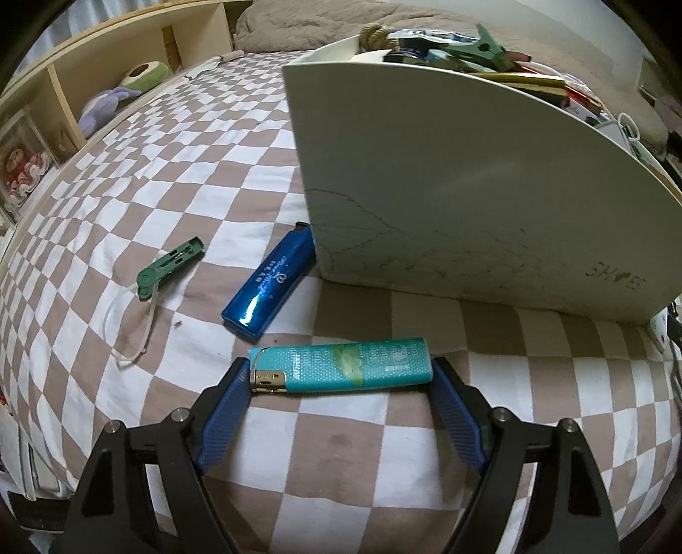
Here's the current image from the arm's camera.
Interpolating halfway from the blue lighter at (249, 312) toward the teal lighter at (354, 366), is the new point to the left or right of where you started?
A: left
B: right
B
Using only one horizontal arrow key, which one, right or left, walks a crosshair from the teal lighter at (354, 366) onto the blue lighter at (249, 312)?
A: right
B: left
B
